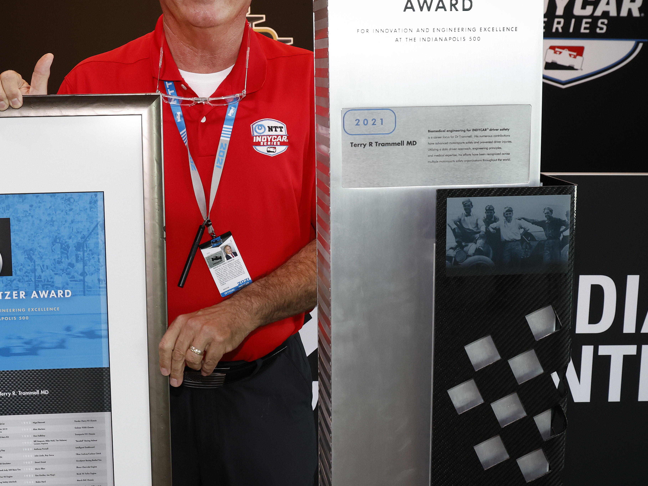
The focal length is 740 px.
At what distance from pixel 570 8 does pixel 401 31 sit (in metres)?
4.45

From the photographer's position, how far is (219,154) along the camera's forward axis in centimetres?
118

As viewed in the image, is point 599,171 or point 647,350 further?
point 599,171

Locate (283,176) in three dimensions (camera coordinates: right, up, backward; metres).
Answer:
(-0.07, 0.11, -1.24)

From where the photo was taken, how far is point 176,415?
1.23m

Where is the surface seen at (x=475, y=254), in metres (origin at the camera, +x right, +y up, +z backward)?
(0.15, -0.01, -0.80)

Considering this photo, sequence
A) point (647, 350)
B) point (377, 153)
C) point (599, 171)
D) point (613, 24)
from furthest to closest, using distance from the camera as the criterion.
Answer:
1. point (613, 24)
2. point (599, 171)
3. point (647, 350)
4. point (377, 153)

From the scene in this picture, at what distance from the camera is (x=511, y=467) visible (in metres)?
0.85

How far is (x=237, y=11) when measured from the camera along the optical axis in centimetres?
122

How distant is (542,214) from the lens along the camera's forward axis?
814 mm

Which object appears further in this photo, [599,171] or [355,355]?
[599,171]

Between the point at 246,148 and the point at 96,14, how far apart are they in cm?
342

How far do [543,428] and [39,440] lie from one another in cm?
56

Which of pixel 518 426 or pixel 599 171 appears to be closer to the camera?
pixel 518 426

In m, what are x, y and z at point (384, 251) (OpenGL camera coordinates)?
(0.06, -0.01, -0.82)

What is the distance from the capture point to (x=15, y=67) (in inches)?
162

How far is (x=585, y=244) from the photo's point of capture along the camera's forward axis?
178 centimetres

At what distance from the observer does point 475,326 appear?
0.82 m

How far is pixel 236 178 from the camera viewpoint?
3.97 feet

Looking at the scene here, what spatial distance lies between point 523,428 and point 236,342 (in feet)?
1.19

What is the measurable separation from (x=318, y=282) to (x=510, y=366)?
218mm

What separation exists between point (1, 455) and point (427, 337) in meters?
0.50

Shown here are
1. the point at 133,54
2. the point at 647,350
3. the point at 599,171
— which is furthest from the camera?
the point at 599,171
